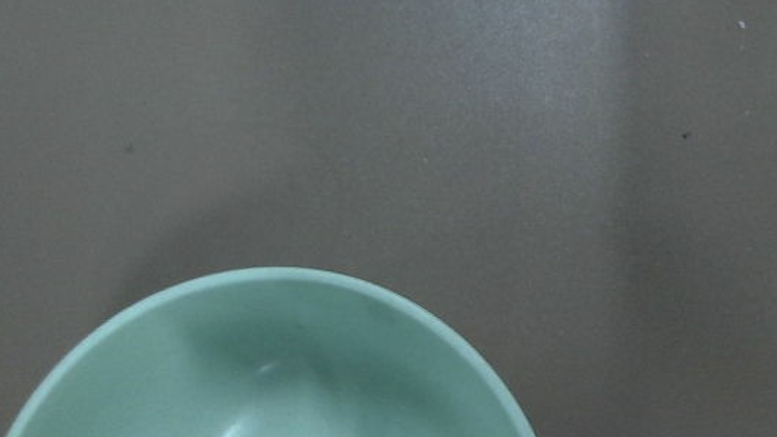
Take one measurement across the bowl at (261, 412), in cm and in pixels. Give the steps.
True size ≈ 11.8 cm
Edges: (21, 413), (521, 413)
Size in pixels = 521 − 21 = 500 px
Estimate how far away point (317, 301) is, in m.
0.174
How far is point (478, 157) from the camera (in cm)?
22.4
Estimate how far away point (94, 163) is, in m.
0.225
